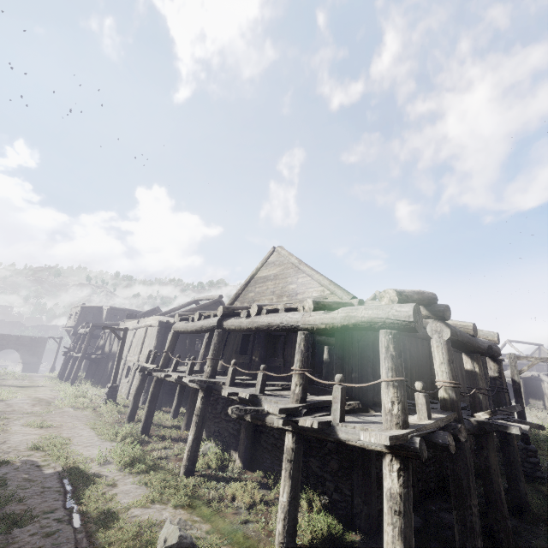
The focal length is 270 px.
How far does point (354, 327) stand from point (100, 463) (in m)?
8.86

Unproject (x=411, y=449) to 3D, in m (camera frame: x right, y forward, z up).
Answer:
(2.19, 4.38, -2.80)

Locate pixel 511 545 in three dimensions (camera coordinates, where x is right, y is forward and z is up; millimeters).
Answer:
(5562, 6414, -6344)

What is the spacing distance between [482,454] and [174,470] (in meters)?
8.98

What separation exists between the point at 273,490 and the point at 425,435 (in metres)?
5.08

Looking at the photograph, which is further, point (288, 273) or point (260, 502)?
point (288, 273)

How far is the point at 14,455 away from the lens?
859cm

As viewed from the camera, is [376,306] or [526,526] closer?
[376,306]

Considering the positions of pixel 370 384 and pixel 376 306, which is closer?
pixel 370 384

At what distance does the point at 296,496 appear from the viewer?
593 cm

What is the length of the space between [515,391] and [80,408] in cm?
2169

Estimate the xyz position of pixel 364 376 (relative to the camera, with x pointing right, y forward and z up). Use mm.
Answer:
(2571, 7797, -2912)

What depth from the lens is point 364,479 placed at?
6.86 metres

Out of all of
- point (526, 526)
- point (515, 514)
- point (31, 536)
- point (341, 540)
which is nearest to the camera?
point (31, 536)

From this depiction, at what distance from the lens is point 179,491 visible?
769cm

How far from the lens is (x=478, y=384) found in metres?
7.77

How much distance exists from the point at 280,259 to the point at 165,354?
281 inches

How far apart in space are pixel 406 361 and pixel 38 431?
14412 millimetres

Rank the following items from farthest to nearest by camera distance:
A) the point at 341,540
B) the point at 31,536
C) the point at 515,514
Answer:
the point at 515,514 → the point at 341,540 → the point at 31,536

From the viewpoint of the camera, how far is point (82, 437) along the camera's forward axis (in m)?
10.6

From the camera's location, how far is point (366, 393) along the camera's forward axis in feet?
24.9

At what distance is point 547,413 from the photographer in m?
25.6

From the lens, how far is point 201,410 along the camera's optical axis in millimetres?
9227
